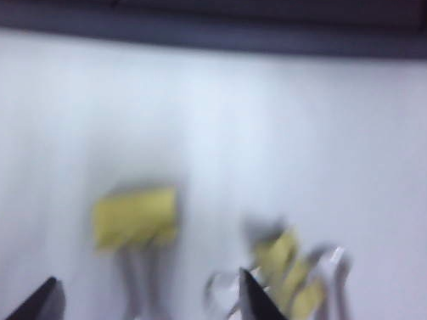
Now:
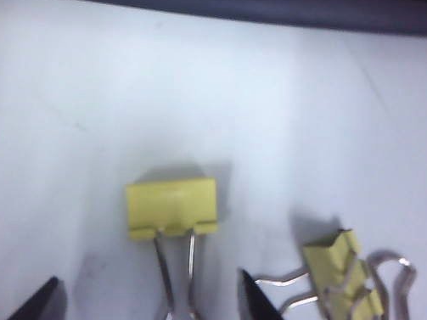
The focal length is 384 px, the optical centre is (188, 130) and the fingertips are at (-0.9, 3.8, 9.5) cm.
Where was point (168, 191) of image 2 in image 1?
[135, 200]
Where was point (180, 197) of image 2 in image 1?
[145, 205]
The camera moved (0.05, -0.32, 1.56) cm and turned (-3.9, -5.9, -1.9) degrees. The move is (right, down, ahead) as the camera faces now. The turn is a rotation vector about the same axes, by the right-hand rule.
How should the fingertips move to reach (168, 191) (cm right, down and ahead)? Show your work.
In image 1: (135, 200)
Lens distortion: small
Without the rotation = (135, 200) rotated by (3.9, 5.9, 1.9) degrees = (173, 172)
Parallax in y = 172 - 191 = -19 px
Pixels from centre = 172 - 130 = 42 px
Depth = (focal length × move down - pixels from centre × move ahead) / parallax = (384 × (-0.32) - 42 × 1.56) / (-19) = (-122.88 - 65.52) / (-19) = -188.4 / (-19) = 9.9 cm
Right of the camera = (x - centre x) × depth / focal length = (168 - 188) × 9.9 / 384 = -0.5 cm
Down from the camera = (y - centre y) × depth / focal length = (191 - 130) × 9.9 / 384 = 1.6 cm
Offset = (right, down, depth) - fingertips = (-0.5, 1.6, 9.9) - (-0.9, 3.8, 9.5) = (0.4, -2.2, 0.4) cm
Between the fingers? maybe
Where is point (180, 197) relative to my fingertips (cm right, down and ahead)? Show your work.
In image 1: (145, 205)
Lens distortion: small
Without the rotation = (145, 205) rotated by (3.9, 5.9, 1.9) degrees = (183, 177)
Parallax in y = 177 - 197 = -20 px
Pixels from centre = 177 - 130 = 47 px
Depth = (focal length × move down - pixels from centre × move ahead) / parallax = (384 × (-0.32) - 47 × 1.56) / (-20) = (-122.88 - 73.32) / (-20) = -196.2 / (-20) = 9.8 cm
Right of the camera = (x - centre x) × depth / focal length = (180 - 188) × 9.8 / 384 = -0.2 cm
Down from the camera = (y - centre y) × depth / focal length = (197 - 130) × 9.8 / 384 = 1.7 cm
Offset = (right, down, depth) - fingertips = (-0.2, 1.7, 9.8) - (-0.9, 3.8, 9.5) = (0.7, -2.1, 0.3) cm
Between the fingers? maybe
